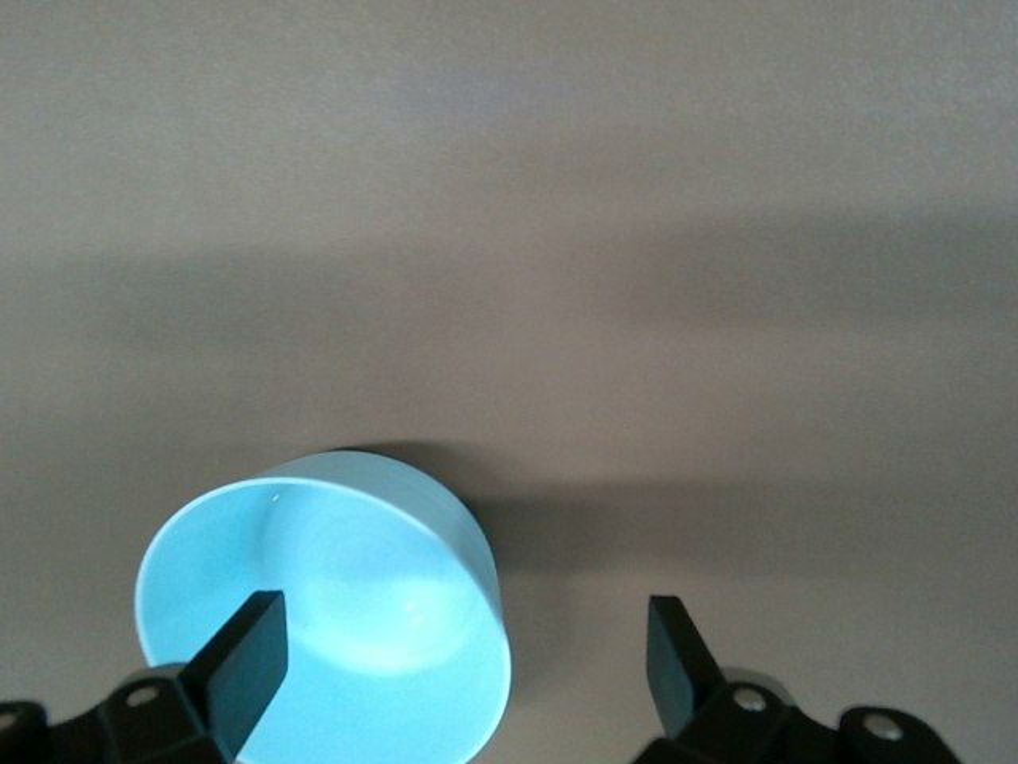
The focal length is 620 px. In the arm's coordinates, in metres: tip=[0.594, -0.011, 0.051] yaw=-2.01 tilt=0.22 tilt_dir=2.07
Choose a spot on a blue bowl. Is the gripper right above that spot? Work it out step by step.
Blue bowl: at (379, 561)
Going straight down, the gripper lands at: (480, 579)
Offset right in the image ≈ -0.045 m
Offset up in the image ≈ -0.021 m, ignoring height (the point only appears above the landing spot because of the viewpoint)
Image right, in the arm's axes = (cos(yaw), sin(yaw)) = (cos(-2.01), sin(-2.01)) = (-0.425, -0.905)
Image up, in the arm's axes = (-sin(yaw), cos(yaw)) = (0.905, -0.425)
Move = offset right * image right + offset up * image up = -0.045 * (-0.425, -0.905) + (-0.021) * (0.905, -0.425) = (0.000, 0.050) m
Target = tip + move = (0.594, -0.011) + (0.000, 0.050) = (0.594, 0.039) m
Length of the move = sqrt(0.000^2 + 0.050^2) = 0.050 m
Lined up (within 0.02 m)? 0.050 >= 0.02, so no
